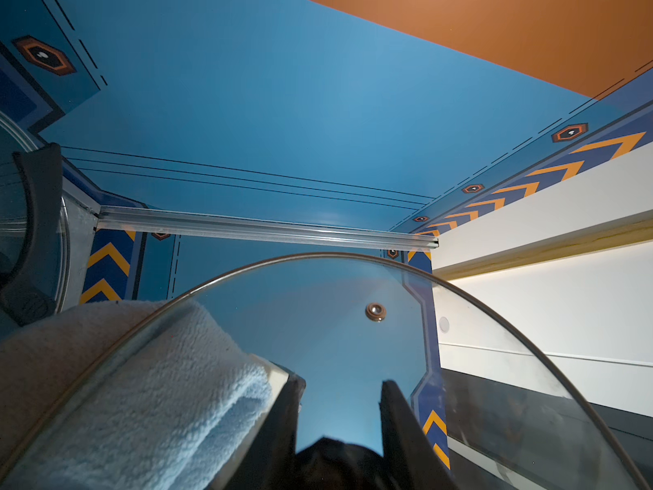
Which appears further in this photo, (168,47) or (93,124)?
(93,124)

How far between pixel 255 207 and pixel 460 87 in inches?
20.29

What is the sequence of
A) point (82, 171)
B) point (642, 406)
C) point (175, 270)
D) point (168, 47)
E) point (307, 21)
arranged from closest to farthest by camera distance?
point (307, 21) < point (168, 47) < point (82, 171) < point (175, 270) < point (642, 406)

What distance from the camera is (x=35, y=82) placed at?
1.113 feet

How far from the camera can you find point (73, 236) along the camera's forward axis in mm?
559

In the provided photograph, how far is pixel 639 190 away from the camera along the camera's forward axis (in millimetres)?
1239

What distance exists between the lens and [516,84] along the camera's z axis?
1.050 feet

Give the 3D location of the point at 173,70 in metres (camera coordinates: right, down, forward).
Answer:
(-0.172, -0.185, 0.318)

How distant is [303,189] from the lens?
600 millimetres

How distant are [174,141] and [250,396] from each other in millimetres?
425

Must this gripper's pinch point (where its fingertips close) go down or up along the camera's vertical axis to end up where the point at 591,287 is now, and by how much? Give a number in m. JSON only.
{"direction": "down", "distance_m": 0.176}

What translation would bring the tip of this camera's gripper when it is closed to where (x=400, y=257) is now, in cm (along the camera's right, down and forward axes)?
(25.1, -1.0, 83.4)

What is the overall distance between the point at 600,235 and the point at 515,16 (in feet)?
5.81

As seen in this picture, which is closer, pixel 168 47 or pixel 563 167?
pixel 168 47

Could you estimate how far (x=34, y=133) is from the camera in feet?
1.41

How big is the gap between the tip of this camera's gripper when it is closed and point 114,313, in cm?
14.8

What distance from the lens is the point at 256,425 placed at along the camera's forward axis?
5.84 inches

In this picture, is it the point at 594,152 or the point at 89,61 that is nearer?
the point at 89,61

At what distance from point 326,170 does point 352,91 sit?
0.20m

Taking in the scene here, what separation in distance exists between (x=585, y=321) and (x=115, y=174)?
2.20 m

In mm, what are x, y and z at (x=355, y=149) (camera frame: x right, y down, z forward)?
(49, -152, 460)

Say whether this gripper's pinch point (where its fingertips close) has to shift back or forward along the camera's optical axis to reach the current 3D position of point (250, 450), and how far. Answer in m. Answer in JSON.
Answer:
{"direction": "back", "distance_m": 0.027}

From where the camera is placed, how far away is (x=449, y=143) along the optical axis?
43.9cm

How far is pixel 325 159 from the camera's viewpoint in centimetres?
48.7

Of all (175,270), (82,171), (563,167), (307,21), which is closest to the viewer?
(307,21)

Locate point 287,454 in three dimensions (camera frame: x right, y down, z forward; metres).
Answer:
(-0.010, 0.052, 0.075)

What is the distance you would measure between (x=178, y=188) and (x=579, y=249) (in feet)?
6.53
